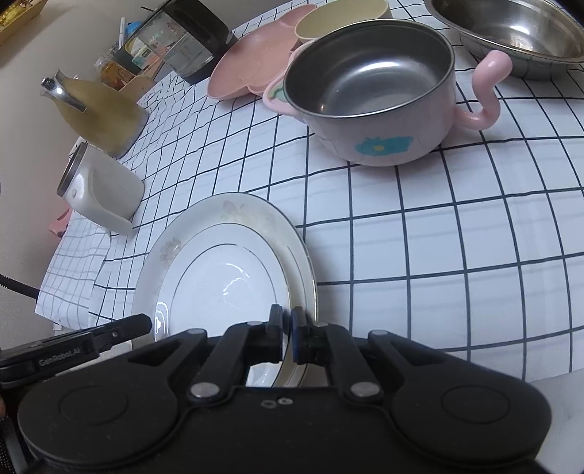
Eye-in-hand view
<question>Tell me how far into the scene the point at [304, 85] sits, measured from the camera. Round it.</question>
<answer>The depth is 18 cm.</answer>
<question>Estimate the camera's range to the point at [406, 312]. Round it.</question>
<answer>I'd say 15 cm.</answer>
<question>How far back from the lens is the point at [425, 76]? Round it.</question>
<answer>Roughly 16 cm from the viewpoint.</answer>
